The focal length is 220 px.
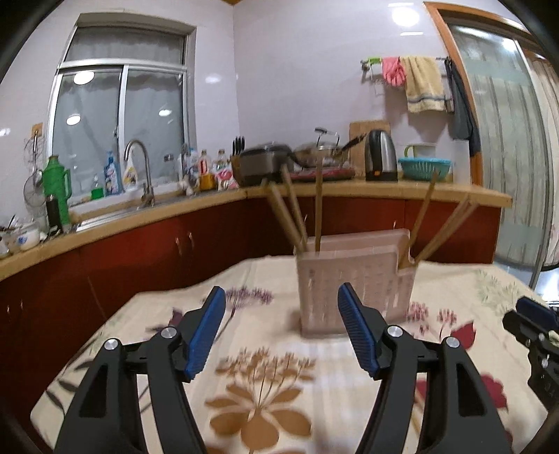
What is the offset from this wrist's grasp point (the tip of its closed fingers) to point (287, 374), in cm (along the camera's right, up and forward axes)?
(1.0, -15.3, 11.4)

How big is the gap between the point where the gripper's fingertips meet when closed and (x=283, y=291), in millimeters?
357

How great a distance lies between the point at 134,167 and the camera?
1.056 meters

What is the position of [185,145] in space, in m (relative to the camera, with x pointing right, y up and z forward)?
(-0.614, 0.578, 1.198)

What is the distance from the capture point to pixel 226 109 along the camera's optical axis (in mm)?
1528

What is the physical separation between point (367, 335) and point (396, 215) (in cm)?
68.9

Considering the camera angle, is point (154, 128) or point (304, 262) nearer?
point (304, 262)

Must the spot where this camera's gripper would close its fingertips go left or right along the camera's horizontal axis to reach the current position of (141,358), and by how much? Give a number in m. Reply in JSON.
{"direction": "left", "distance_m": 0.056}

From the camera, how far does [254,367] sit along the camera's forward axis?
0.855 feet

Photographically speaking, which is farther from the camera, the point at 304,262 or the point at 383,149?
the point at 383,149

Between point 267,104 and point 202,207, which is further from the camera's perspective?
point 267,104

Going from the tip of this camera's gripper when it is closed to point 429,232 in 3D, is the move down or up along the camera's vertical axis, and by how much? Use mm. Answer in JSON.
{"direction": "up", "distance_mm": 43}

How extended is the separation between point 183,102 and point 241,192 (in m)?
1.062

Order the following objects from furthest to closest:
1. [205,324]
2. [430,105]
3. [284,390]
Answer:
[430,105] > [284,390] > [205,324]

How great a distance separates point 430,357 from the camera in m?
0.060

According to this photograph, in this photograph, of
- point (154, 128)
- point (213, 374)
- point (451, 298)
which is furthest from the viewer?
point (154, 128)

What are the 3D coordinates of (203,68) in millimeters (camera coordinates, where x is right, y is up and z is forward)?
(-628, 1342, 1257)

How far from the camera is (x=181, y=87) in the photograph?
130.4cm

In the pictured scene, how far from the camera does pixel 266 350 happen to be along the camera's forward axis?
0.962 feet

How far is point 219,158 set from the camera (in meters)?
1.297

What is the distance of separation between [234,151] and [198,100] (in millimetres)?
575

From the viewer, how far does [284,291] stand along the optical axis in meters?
0.474

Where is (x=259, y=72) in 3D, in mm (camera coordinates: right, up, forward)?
(-177, 1340, 1386)

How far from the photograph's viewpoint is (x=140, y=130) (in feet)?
3.770

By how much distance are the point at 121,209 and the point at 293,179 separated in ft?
3.209

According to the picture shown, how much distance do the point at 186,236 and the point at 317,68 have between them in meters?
1.358

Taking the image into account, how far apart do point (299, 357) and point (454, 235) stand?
65.0 centimetres
